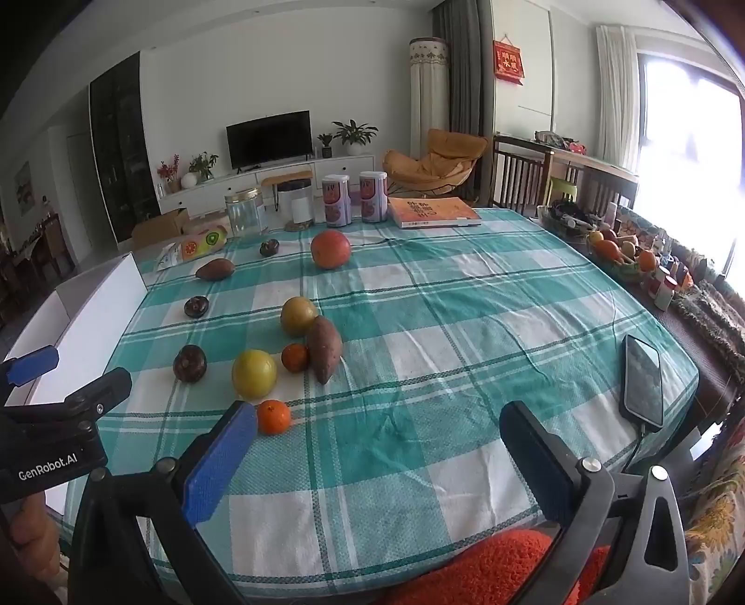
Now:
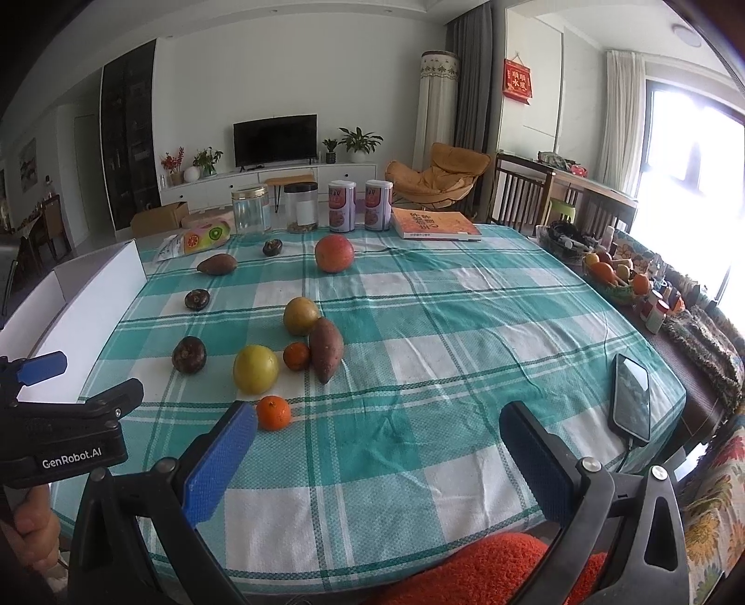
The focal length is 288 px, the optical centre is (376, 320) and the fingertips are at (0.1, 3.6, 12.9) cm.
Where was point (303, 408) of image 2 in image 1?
[303, 410]
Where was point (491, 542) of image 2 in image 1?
[497, 541]
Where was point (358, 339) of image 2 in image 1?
[358, 335]
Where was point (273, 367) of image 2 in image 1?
[271, 370]
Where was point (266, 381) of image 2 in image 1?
[265, 385]
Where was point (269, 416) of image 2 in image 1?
[269, 421]
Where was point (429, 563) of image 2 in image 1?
[435, 563]
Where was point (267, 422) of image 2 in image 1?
[267, 427]
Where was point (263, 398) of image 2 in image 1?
[263, 402]
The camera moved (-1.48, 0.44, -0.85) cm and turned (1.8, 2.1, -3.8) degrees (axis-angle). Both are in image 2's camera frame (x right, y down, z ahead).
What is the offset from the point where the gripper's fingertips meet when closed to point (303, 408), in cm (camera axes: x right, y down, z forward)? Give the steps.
Same point in image 1: (303, 410)
Lens distortion: small
Corrected for the turn = (303, 410) rotated by (-1.8, -2.1, 3.8) degrees = (285, 416)
Shift in x = 285 − 303 = -18 px
Pixels from centre = 285 − 376 = -91 px
Depth = (focal length × move right − pixels from centre × move ahead) ÷ shift = (288 × (-1.48) − (-91) × (-0.85)) ÷ (-18) = (-426.24 − 77.35) ÷ (-18) = -503.59 ÷ (-18) = 28.0 cm
Right of the camera ≈ -7.5 cm
Down from the camera ≈ 9.1 cm
Offset = (right, down, depth) − fingertips = (-7.5, 9.1, 28.0) − (0.1, 3.6, 12.9) = (-7.6, 5.5, 15.1) cm
Between the fingers? no
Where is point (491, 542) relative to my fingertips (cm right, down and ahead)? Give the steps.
Same point in image 1: (497, 541)
Lens distortion: too large to triangulate
Depth ≈ 14.8 cm
Right of the camera ≈ 8.3 cm
Down from the camera ≈ 16.1 cm
Offset = (right, down, depth) − fingertips = (8.3, 16.1, 14.8) − (0.1, 3.6, 12.9) = (8.2, 12.5, 1.9) cm
Between the fingers? no
